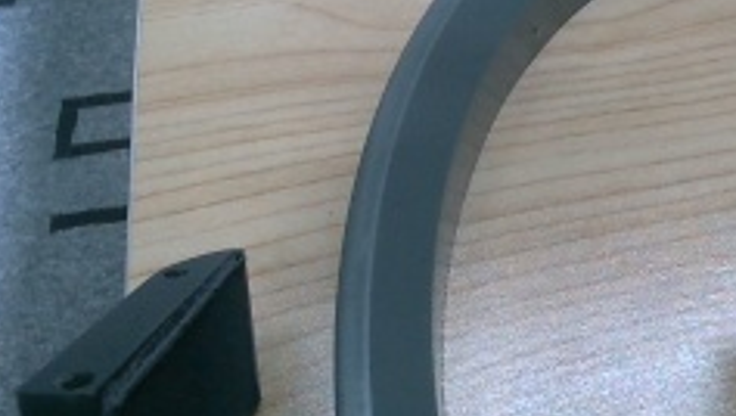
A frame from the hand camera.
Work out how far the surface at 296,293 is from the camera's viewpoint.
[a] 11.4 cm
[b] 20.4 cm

[a] 11.4 cm

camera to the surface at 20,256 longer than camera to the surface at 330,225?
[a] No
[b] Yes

[b] Yes

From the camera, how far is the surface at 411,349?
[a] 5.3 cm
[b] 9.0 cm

[b] 9.0 cm

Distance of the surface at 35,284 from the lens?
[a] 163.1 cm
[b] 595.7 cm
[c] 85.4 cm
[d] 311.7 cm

[c] 85.4 cm

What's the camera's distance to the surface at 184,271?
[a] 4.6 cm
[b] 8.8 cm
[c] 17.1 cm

[b] 8.8 cm

